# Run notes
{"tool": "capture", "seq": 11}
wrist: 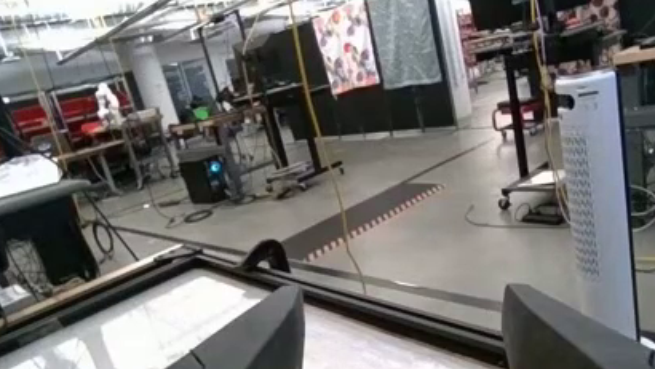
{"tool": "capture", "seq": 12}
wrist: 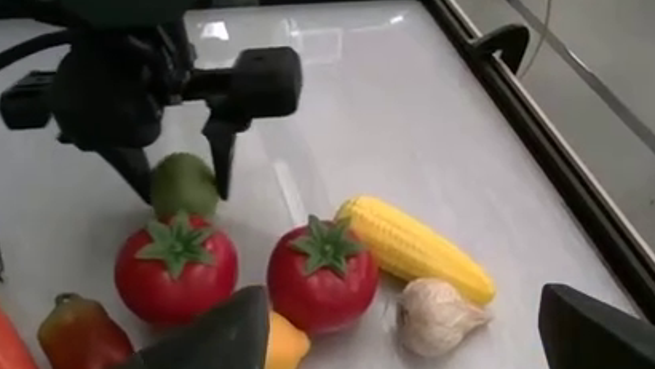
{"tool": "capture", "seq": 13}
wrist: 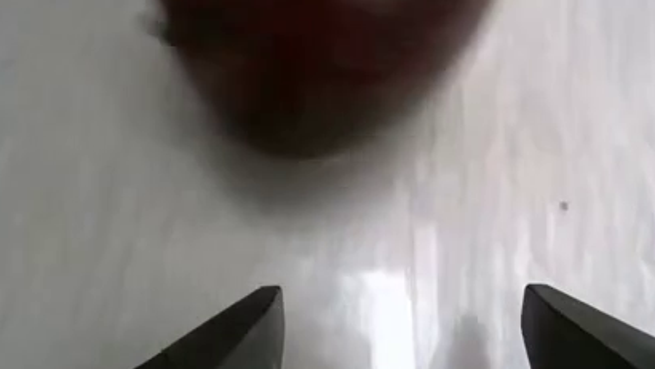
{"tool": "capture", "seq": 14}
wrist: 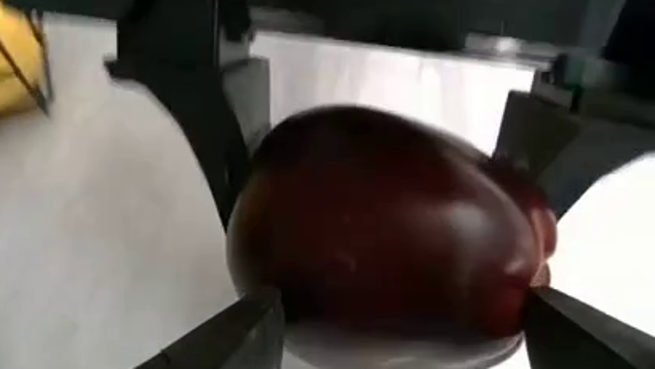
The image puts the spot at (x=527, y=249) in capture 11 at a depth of two hundred fifty-nine centimetres.
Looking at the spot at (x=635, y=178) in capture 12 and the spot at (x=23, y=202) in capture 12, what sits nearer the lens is the spot at (x=23, y=202) in capture 12.
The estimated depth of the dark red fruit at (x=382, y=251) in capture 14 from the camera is ten centimetres.
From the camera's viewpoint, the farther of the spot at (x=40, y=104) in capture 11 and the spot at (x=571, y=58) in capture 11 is the spot at (x=40, y=104) in capture 11.
